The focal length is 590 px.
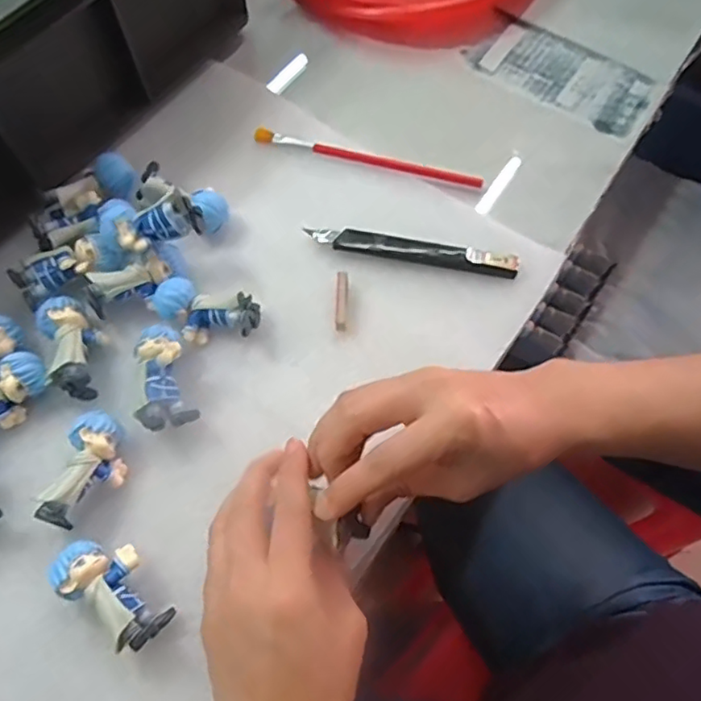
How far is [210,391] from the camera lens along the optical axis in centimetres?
35.7

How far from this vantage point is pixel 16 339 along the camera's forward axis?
35.0 cm

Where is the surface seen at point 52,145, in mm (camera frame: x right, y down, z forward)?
(-238, -164, 473)

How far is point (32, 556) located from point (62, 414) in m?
0.080

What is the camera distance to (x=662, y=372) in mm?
308

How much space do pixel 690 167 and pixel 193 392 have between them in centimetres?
70.3

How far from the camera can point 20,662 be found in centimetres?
29.0

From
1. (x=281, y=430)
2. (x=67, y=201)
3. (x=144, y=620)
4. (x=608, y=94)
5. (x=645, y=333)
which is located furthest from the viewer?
(x=645, y=333)

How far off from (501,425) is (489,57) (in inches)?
14.20

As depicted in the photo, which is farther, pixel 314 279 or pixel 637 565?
pixel 637 565

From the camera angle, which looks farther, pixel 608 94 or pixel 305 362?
pixel 608 94

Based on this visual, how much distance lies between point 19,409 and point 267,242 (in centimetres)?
18.2

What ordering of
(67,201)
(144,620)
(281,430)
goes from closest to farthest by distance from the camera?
(144,620) → (281,430) → (67,201)

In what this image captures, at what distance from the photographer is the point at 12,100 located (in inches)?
17.30

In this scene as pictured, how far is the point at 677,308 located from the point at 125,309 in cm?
58.4

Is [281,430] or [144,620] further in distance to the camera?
[281,430]

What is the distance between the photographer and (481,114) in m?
0.466

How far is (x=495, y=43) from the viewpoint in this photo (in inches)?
19.68

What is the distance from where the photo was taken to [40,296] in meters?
0.367

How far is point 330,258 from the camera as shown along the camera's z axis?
15.46 inches

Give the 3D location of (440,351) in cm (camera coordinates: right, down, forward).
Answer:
(5.6, 0.1, 37.2)

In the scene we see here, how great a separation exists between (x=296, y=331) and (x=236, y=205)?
10.4cm

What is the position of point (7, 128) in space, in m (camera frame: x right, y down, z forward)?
(-0.261, -0.169, 0.452)
